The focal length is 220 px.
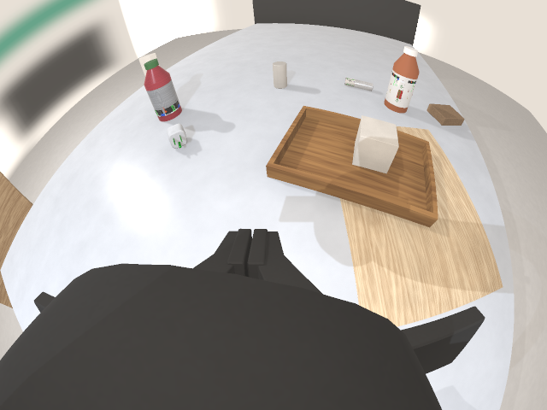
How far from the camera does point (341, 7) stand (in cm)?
87.5

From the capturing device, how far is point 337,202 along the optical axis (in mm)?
278

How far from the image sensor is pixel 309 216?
0.881ft

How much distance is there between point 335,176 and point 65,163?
0.671 m

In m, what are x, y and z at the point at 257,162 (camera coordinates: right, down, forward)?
(-0.024, -0.064, 0.326)

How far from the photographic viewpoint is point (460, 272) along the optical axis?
204mm

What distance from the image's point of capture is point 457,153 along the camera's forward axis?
0.328 metres

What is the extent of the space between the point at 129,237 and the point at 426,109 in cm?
67.3

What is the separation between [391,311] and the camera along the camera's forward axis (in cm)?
19.4

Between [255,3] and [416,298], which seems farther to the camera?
[255,3]

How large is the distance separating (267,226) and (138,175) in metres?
0.253

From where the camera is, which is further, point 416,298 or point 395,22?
point 395,22

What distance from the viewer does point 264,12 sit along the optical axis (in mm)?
1041

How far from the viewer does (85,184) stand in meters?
0.337

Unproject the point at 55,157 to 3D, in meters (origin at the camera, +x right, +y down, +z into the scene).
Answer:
(-2.468, -0.538, 1.546)

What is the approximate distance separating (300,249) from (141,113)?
532mm

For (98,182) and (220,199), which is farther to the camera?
(98,182)
